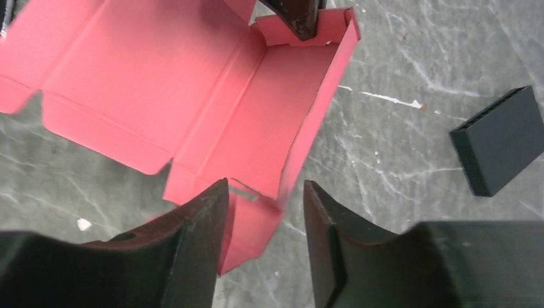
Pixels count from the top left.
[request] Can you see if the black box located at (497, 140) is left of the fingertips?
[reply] no
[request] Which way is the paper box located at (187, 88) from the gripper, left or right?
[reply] left
